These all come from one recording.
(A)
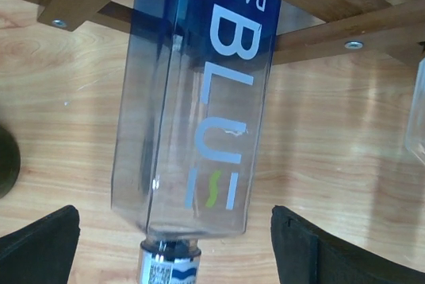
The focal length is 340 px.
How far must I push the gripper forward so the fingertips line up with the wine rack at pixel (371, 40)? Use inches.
2.2 in forward.

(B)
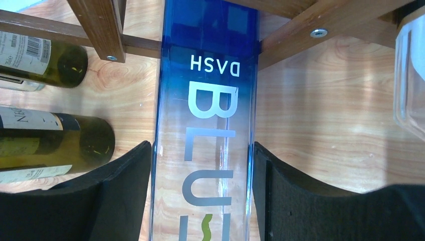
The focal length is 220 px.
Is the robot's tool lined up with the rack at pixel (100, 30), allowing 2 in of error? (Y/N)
N

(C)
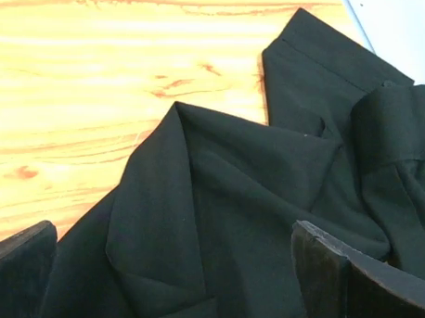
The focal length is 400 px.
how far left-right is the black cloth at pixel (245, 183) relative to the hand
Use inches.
Maybe 1.4 in to the right.

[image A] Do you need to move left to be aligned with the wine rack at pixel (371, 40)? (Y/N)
N

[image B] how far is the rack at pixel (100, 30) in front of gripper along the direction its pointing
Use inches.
About 1.6 in along the axis.

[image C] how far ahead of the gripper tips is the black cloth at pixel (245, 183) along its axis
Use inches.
2.1 in or so.

